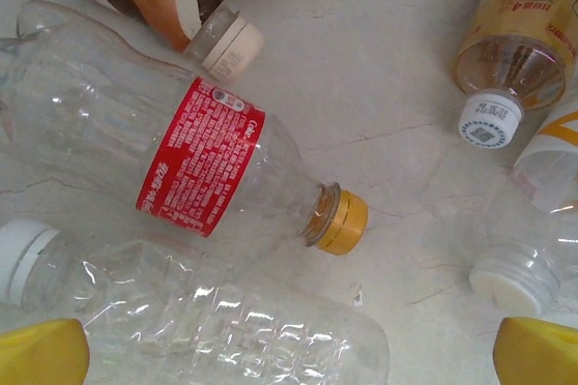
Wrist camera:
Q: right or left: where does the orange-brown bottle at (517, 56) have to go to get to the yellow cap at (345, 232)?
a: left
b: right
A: a
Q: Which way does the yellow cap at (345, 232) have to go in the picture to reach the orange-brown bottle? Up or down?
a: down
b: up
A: b
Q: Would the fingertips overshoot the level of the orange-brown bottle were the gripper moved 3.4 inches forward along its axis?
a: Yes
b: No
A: b
